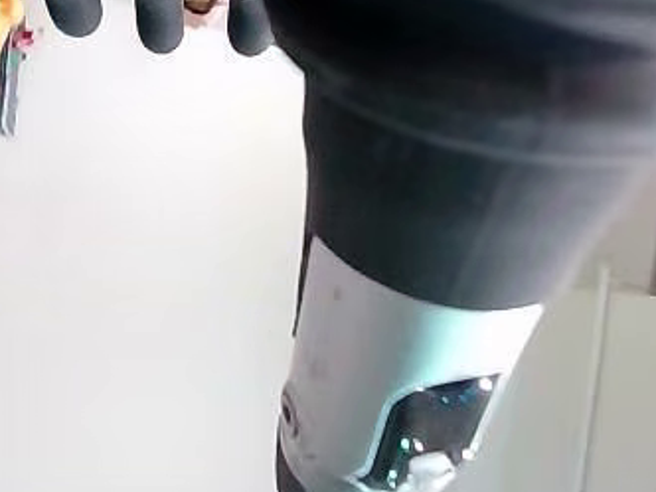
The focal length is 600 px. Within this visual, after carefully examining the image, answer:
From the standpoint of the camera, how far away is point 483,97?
6.3cm

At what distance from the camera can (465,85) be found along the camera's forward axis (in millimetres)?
63

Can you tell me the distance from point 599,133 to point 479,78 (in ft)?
0.043

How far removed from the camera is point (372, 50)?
65 millimetres

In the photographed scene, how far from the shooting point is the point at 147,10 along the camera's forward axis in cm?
17.1

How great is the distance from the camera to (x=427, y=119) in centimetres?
6.6

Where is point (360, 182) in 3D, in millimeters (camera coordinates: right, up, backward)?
(4, 8, -76)

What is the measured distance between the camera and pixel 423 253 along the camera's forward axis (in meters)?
0.077

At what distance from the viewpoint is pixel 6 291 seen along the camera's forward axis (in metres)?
1.713

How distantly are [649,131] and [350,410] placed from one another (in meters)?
0.053

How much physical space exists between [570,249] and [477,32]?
3.1 cm

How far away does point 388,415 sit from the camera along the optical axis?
9.1 cm

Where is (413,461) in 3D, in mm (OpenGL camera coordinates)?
(12, -31, -94)

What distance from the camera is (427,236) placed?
0.076m

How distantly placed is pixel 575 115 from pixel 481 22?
13 mm

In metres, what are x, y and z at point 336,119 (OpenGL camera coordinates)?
(0.001, 0.016, -0.074)
